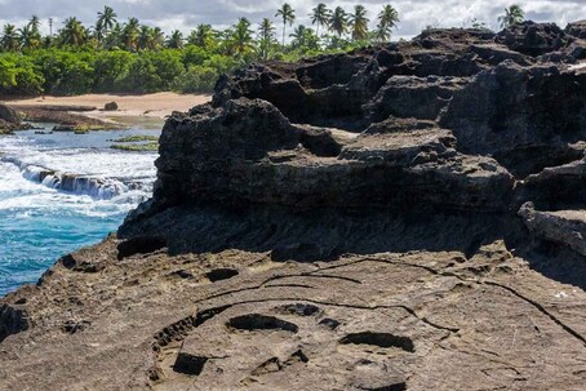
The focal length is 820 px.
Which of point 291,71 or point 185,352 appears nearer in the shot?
point 185,352

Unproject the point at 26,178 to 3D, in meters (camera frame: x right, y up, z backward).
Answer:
(-10.90, 0.69, -33.23)

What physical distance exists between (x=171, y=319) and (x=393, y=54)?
787 centimetres

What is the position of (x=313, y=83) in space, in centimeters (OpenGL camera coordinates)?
(36, 207, -1542)

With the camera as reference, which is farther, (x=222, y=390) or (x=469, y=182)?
(x=469, y=182)

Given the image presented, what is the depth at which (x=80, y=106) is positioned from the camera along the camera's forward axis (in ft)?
229

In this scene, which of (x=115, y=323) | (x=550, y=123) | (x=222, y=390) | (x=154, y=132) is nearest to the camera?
(x=222, y=390)

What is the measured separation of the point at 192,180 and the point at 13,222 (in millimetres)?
14314

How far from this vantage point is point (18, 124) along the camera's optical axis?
179 ft

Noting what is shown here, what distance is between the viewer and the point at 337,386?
6.67 meters

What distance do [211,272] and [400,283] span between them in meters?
2.56

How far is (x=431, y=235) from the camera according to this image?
1029 cm

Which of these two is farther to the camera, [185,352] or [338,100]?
[338,100]

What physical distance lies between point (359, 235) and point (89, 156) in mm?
29975

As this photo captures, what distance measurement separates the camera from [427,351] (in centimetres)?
722

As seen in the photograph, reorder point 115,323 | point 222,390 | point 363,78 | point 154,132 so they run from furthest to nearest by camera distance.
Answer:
point 154,132 > point 363,78 > point 115,323 > point 222,390

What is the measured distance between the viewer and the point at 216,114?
12.9 meters

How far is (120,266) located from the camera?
11.2 metres

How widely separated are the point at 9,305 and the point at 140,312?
2297 millimetres

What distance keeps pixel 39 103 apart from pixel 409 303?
69170mm

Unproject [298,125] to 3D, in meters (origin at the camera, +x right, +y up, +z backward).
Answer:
(0.08, 1.06, -12.74)

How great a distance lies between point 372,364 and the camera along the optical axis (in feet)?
22.9

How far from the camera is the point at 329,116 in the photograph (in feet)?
47.5
